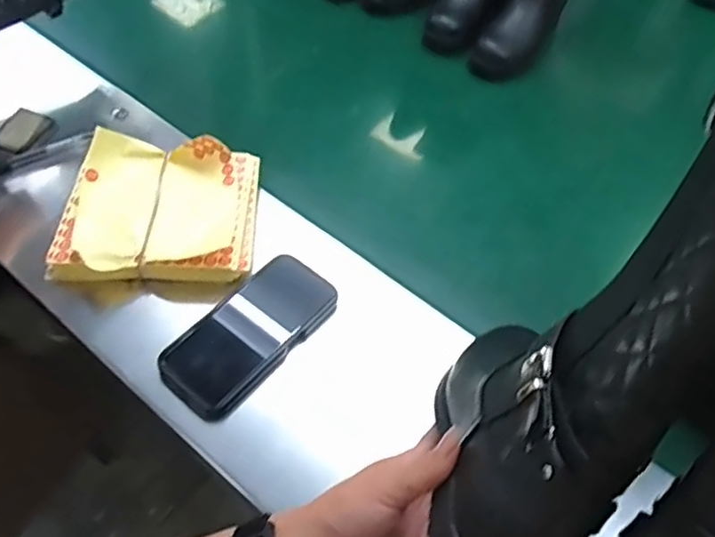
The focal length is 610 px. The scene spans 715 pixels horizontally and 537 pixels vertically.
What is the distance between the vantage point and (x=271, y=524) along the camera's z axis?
381 millimetres

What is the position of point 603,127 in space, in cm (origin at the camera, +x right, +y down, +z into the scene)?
(36.6, -20.9, 90.3)

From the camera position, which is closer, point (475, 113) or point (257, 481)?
point (257, 481)

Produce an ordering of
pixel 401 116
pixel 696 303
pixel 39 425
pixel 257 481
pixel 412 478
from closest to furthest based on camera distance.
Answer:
1. pixel 696 303
2. pixel 412 478
3. pixel 257 481
4. pixel 401 116
5. pixel 39 425

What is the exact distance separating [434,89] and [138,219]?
439mm

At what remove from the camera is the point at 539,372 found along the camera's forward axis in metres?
0.31

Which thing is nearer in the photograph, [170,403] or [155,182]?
[170,403]

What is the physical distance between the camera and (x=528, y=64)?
0.88m

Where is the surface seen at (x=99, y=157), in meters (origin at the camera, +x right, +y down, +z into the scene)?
(-0.263, -0.113, 0.625)

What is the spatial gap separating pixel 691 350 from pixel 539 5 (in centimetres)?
72.6

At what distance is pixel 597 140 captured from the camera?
34.16 inches

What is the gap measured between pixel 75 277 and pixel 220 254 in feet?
0.46

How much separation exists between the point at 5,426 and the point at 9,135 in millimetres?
427

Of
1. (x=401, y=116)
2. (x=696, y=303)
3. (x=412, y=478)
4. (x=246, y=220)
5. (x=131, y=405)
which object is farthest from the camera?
(x=131, y=405)

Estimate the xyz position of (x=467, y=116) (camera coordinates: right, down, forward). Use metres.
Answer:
(0.147, -0.202, 0.813)

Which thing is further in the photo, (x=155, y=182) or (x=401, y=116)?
(x=401, y=116)

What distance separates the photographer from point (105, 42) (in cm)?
108.0

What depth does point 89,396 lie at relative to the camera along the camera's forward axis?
1010mm

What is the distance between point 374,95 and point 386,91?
2.1 cm

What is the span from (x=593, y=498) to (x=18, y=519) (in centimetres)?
100.7

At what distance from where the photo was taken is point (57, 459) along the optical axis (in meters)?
1.00

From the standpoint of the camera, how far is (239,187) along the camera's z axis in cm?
64.1

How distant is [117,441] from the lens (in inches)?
46.60
